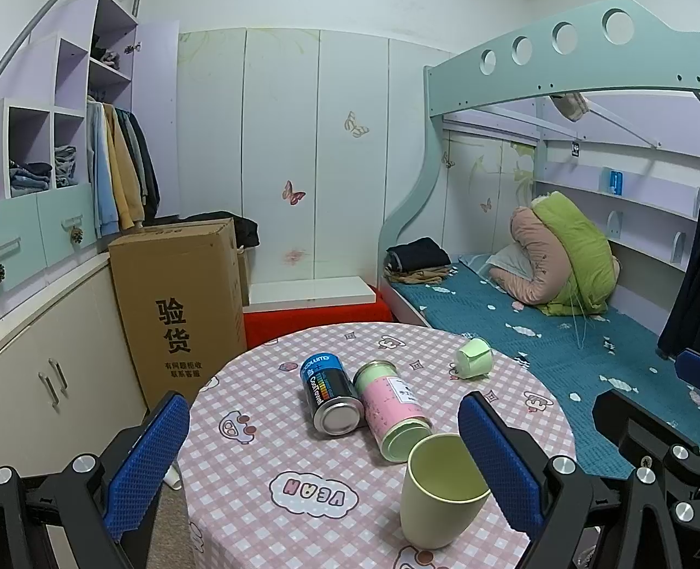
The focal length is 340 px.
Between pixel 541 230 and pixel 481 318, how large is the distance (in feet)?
1.963

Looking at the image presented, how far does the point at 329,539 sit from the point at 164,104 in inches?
73.32

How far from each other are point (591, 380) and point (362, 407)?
1.008 meters

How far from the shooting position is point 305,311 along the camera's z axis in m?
1.598

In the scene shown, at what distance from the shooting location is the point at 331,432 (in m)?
0.394

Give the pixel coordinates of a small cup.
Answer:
[473,359]

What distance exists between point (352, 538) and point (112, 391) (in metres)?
1.081

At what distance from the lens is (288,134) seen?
1655 mm

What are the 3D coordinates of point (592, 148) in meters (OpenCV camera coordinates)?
(1.482, -0.830, 1.536)

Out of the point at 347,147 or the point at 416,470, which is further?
the point at 347,147

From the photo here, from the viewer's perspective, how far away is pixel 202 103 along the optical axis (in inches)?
58.17

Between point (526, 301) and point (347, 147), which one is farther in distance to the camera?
point (347, 147)

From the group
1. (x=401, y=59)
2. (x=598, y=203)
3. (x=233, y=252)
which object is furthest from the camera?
(x=401, y=59)

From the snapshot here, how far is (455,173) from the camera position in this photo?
6.339ft

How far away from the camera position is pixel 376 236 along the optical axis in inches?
77.26

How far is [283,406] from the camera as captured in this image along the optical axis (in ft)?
1.502

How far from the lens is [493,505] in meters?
0.290

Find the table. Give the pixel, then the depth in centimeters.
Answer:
[267,557], 23.2 centimeters

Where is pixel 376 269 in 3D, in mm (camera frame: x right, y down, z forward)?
(158, -89, 2033)
